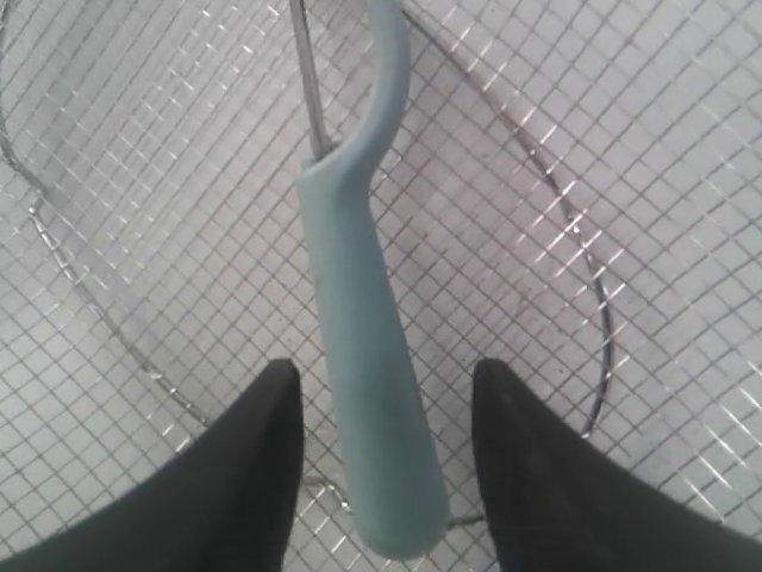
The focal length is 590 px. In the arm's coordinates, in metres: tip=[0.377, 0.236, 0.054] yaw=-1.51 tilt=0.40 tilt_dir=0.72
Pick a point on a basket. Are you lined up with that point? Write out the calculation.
Basket: at (143, 143)
Where the gripper would land: (421, 379)
Error right in the picture ≈ -0.087 m
Error up in the picture ≈ 0.065 m
Picture right, in the arm's axes = (cos(yaw), sin(yaw)) = (cos(-1.51), sin(-1.51)) = (0.061, -0.998)
Picture up, in the arm's axes = (-sin(yaw), cos(yaw)) = (0.998, 0.061)
Move = error right × picture right + error up × picture up = -0.087 × (0.061, -0.998) + 0.065 × (0.998, 0.061) = (0.060, 0.091) m
Target = tip + move = (0.377, 0.236) + (0.060, 0.091) = (0.437, 0.327) m
Distance to move = √(0.060² + 0.091²) = 0.109 m
Lined up (within 0.02 m)? 0.109 ≥ 0.02, so no
